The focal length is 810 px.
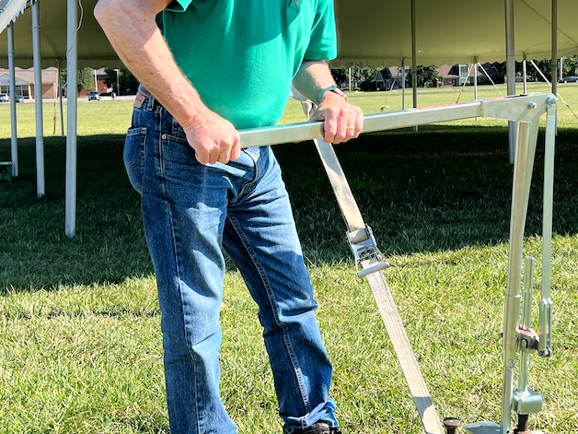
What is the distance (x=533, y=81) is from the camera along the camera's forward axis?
1966 inches

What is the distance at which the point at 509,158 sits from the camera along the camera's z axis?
1023cm

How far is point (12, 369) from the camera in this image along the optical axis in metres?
3.20

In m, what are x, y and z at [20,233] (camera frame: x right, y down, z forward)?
(-2.01, 0.12, 6.15)

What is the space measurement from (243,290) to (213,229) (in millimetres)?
2300

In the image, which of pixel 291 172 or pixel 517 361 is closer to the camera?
pixel 517 361

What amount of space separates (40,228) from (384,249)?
2.85 metres

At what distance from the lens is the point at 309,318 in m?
2.22

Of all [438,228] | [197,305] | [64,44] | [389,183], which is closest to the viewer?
[197,305]

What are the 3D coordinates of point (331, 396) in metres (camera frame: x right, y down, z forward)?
(0.15, 0.62, 2.81)

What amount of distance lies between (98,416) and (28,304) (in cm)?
154

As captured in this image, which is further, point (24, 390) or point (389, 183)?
point (389, 183)

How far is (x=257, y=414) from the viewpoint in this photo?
8.81ft

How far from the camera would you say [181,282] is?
75.2 inches

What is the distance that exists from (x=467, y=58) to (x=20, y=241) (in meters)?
18.4

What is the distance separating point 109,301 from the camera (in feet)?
13.5

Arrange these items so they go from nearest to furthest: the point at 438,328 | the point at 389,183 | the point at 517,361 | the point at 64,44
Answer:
the point at 517,361, the point at 438,328, the point at 389,183, the point at 64,44

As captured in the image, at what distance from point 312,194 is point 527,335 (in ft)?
17.6

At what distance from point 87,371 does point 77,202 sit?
485 cm

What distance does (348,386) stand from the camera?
9.44 feet

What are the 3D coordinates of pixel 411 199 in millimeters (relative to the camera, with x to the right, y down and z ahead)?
(1050, -151, 6915)

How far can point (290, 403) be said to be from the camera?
226 cm

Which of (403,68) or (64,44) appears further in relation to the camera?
(403,68)
